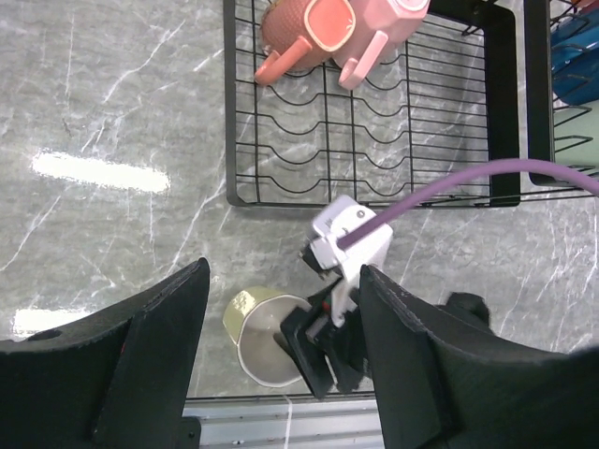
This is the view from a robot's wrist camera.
The camera depth at the spot at pixel (127, 112) is 15.2 inches.
The camera's distance to the spot at pixel (220, 281) comes out to 16.5 inches.
Checking the spot at pixel (82, 254) against the spot at pixel (444, 409), the farther from the camera turns out to be the spot at pixel (82, 254).
distance from the spot at pixel (127, 112) to the spot at pixel (535, 21) is roughly 14.9 inches
The estimated depth of the spot at pixel (535, 21) from the camera is 10.7 inches.
The camera is separated from the spot at pixel (112, 422) by 2.8 inches.
